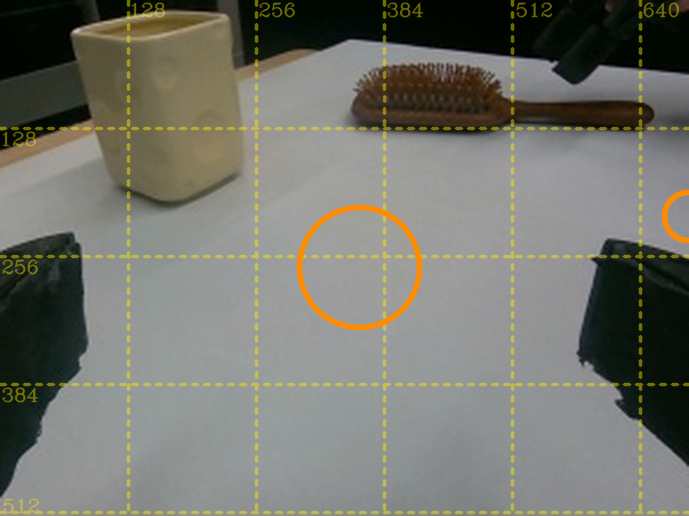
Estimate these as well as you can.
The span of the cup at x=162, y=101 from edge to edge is 9.6 cm.
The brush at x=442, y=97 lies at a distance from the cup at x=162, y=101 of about 23.3 cm.
